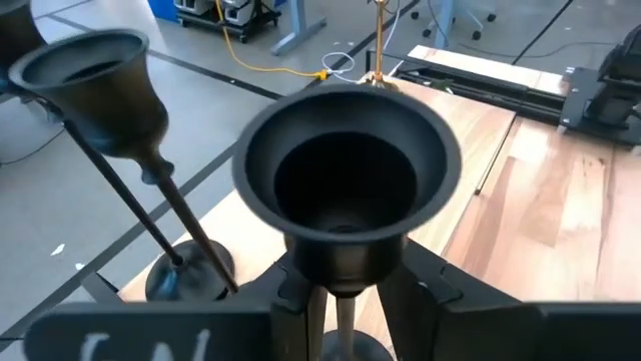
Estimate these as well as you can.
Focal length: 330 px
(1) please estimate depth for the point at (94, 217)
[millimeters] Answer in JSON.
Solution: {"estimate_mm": 1629}
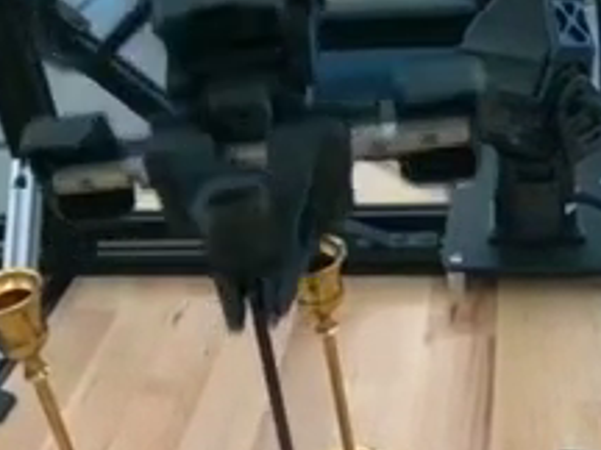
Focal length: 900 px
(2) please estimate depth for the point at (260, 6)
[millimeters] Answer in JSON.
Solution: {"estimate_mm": 332}
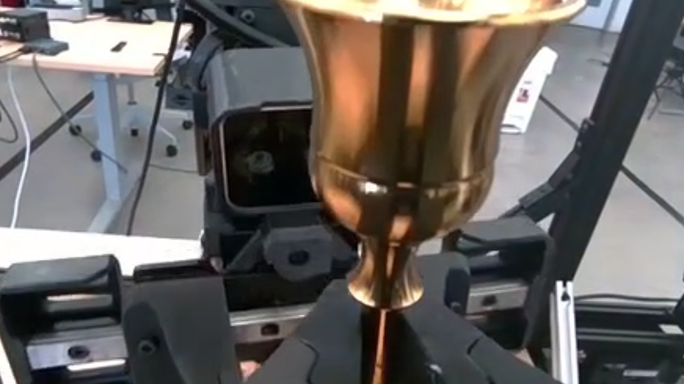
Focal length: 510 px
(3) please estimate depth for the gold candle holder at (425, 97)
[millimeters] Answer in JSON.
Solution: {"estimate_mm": 69}
